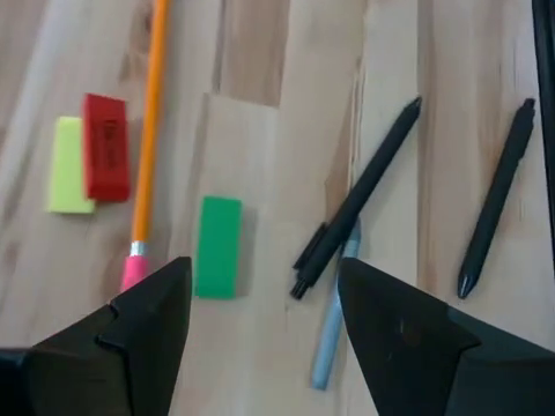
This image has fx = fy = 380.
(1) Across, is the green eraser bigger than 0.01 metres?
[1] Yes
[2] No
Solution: 1
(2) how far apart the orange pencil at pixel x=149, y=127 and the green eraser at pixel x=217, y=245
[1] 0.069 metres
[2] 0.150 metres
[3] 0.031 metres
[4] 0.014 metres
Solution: 1
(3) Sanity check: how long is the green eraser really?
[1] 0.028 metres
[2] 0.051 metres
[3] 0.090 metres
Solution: 2
